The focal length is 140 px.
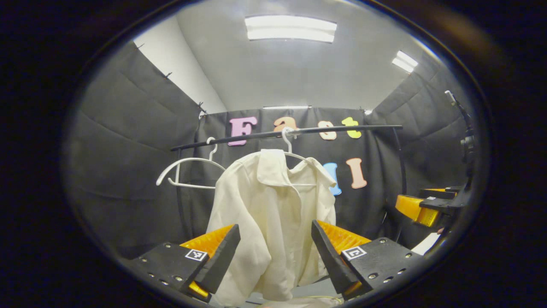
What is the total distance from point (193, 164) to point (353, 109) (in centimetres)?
165.0

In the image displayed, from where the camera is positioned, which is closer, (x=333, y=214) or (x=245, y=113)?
(x=333, y=214)

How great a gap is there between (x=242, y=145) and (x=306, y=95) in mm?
1913

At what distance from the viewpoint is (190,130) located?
1165mm

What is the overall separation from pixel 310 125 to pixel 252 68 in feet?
5.065

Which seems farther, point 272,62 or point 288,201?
point 272,62

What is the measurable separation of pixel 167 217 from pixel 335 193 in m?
1.290

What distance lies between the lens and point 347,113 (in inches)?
45.29

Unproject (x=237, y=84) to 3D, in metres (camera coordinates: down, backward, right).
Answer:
(-1.487, -2.142, -0.637)

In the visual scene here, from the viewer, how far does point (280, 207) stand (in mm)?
353

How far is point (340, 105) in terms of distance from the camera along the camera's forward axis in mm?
2475

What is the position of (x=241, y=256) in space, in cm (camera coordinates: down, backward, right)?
(22.8, -19.9, -6.2)

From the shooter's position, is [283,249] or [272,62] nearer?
[283,249]

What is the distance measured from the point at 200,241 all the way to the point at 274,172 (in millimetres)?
252

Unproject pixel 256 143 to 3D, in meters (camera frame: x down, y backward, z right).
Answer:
(-0.131, -1.219, -0.143)

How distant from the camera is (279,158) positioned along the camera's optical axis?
1.162 ft

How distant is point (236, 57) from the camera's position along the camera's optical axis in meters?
1.521

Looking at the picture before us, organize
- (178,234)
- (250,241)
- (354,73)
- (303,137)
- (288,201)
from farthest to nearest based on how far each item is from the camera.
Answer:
(354,73) > (303,137) > (178,234) > (288,201) > (250,241)

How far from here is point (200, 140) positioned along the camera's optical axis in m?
1.235

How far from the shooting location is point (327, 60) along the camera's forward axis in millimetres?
1473

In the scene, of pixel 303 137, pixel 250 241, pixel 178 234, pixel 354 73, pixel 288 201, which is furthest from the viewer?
pixel 354 73

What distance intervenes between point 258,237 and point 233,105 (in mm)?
3015

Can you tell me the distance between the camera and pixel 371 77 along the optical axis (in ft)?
4.909
